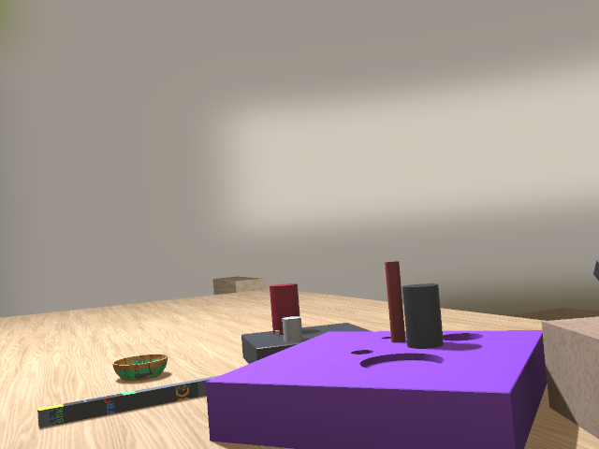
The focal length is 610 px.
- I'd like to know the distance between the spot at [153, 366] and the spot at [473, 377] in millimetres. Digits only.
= 338
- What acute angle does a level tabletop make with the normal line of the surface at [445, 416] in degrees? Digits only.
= 0
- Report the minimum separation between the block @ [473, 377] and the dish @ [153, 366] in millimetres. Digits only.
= 160
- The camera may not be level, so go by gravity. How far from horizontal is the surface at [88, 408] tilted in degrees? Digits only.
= 90
